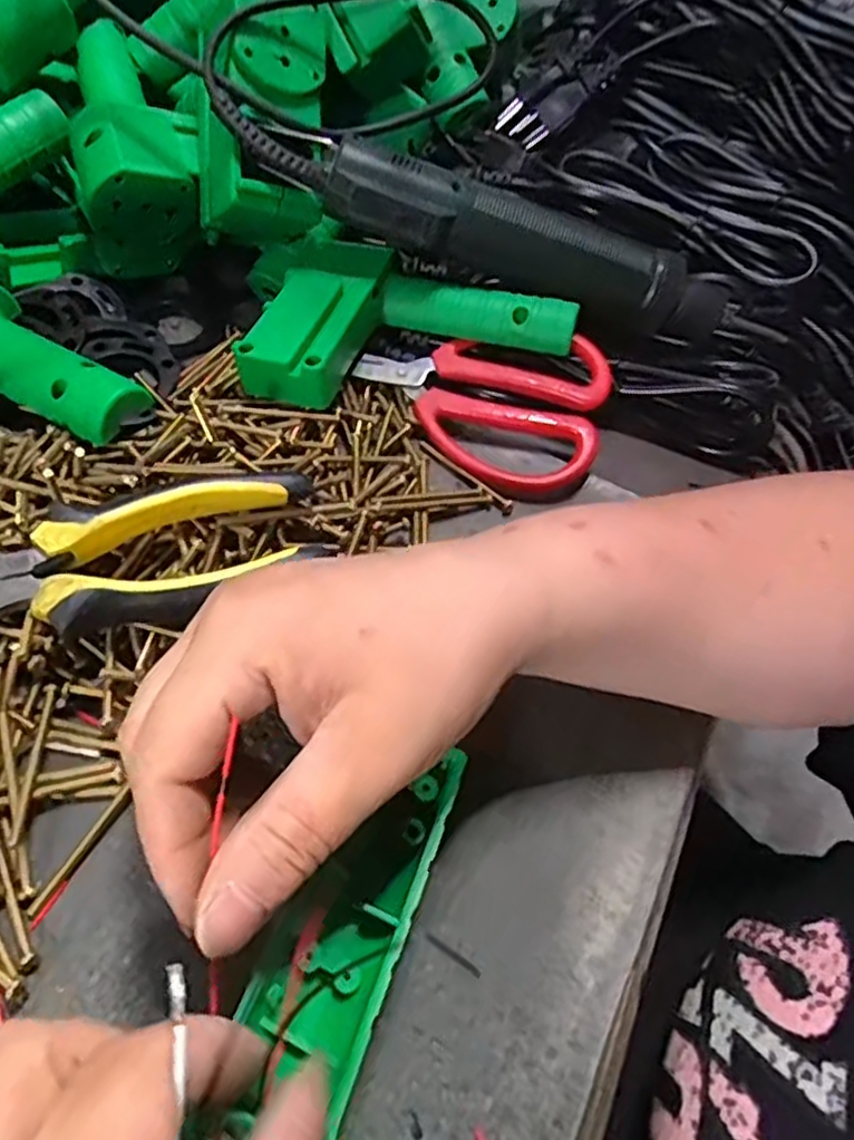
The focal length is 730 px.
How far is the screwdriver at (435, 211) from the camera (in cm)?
36.4
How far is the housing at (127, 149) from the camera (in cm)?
41.2
